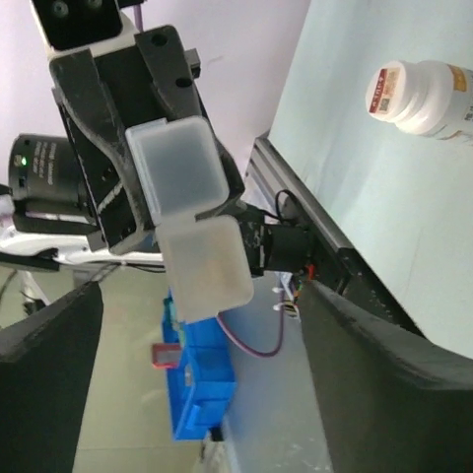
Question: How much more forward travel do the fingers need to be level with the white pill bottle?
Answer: ~162 millimeters

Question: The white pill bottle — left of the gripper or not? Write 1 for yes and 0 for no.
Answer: 0

